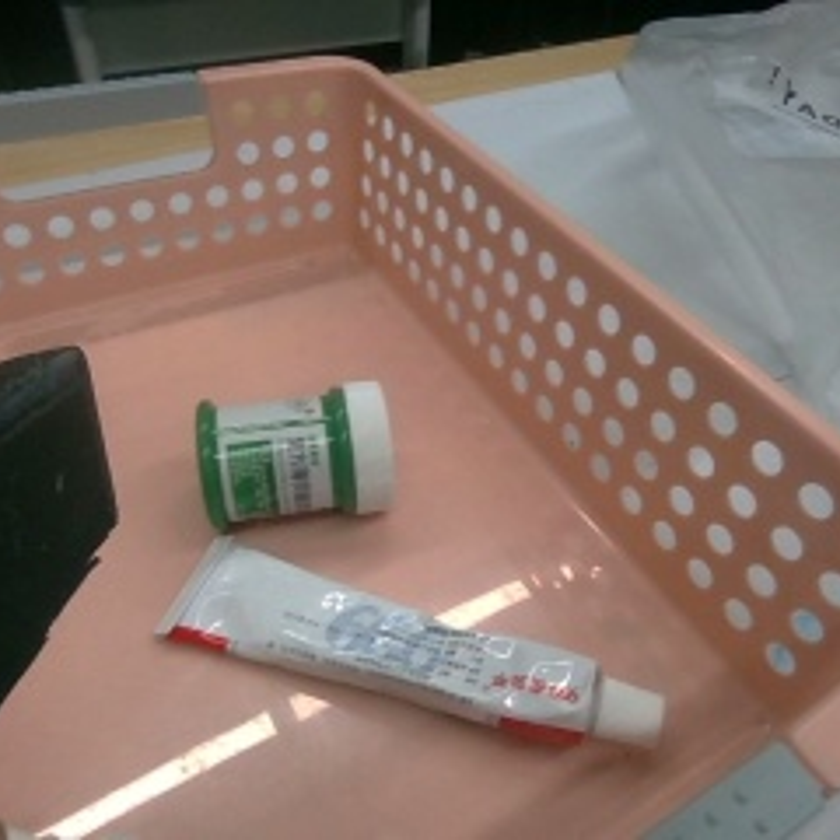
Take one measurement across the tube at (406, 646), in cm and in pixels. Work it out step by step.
Actual size ≈ 11.9 cm
Edges: (186, 586), (604, 701)
Size in the image = √((604 - 186)² + (701 - 586)²) = 434 px
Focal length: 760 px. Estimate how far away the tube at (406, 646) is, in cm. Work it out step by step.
Depth = focal length · actual size / size in the image = 760 · 11.9 / 434 = 20.8 cm
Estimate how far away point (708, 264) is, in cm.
37.1
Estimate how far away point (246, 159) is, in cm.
31.4
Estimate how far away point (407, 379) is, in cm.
29.3
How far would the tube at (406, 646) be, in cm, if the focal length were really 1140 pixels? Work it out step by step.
Depth = focal length · actual size / size in the image = 1140 · 11.9 / 434 = 31.3 cm
